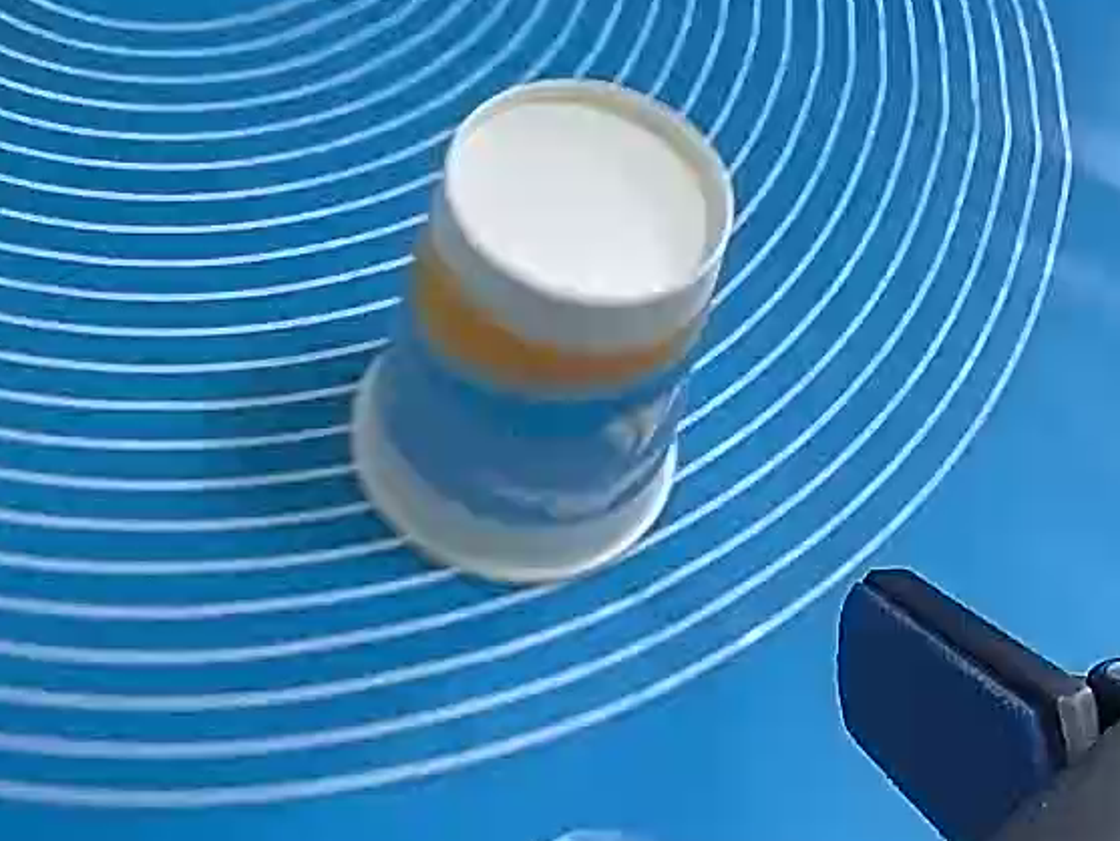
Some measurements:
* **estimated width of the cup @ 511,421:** 5.3 centimeters
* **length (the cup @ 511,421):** 10.2 centimeters
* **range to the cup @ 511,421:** 27.3 centimeters
